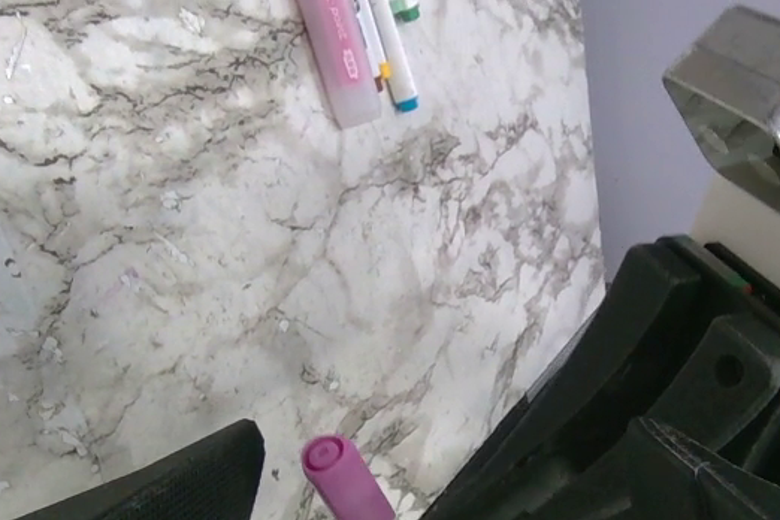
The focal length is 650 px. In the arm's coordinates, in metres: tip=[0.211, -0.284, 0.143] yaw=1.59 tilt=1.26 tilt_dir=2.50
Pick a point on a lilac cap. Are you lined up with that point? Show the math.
Lilac cap: pixel (333, 463)
Where the gripper would land, going straight down: (86, 404)
Offset right in the image ≈ -0.019 m, ignoring height (the point only appears right of the landing spot because of the viewpoint)
Offset up in the image ≈ -0.006 m
Image right, in the arm's axes = (cos(yaw), sin(yaw)) = (cos(1.59), sin(1.59)) = (-0.019, 1.000)
Image up, in the arm's axes = (-sin(yaw), cos(yaw)) = (-1.000, -0.019)
Move = offset right · image right + offset up · image up = -0.019 · (-0.019, 1.000) + (-0.006) · (-1.000, -0.019) = (0.006, -0.019) m
New position = tip + move = (0.211, -0.284) + (0.006, -0.019) = (0.217, -0.303) m
Length of the move = √(0.006² + (-0.019)²) = 0.01992 m
Lined up (within 0.02 m)? 0.01992 < 0.02, so yes
